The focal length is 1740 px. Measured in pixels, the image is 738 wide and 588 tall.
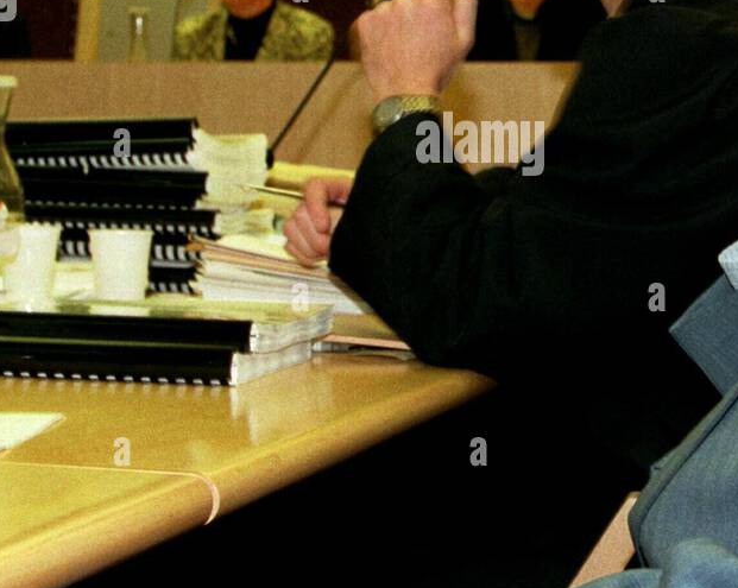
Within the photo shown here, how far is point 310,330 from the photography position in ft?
5.36

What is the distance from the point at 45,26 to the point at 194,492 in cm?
372

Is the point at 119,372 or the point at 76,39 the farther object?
the point at 76,39

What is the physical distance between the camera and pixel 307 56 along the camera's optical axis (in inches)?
181

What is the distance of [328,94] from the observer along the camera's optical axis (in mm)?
2756

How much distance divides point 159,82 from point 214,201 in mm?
868

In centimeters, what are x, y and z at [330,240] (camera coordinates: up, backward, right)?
(5, -169, -4)

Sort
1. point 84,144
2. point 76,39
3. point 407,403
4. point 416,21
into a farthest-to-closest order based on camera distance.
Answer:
point 76,39
point 84,144
point 416,21
point 407,403

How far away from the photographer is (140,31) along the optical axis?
154 inches

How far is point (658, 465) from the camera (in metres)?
1.14

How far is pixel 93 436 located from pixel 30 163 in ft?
3.22

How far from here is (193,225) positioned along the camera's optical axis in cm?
205

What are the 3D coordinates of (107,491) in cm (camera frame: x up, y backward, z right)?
(-11, -103, -15)

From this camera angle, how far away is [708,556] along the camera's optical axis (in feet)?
2.86

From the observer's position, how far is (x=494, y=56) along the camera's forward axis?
4.54 meters

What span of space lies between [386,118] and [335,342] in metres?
0.23

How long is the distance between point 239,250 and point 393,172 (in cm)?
29

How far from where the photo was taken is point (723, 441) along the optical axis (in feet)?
3.49

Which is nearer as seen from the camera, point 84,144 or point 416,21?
point 416,21

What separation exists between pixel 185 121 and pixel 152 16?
430 centimetres

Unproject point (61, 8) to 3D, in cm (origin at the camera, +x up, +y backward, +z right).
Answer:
(75, -463, -81)

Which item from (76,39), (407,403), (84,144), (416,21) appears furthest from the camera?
(76,39)

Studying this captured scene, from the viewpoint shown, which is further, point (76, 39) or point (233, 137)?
point (76, 39)
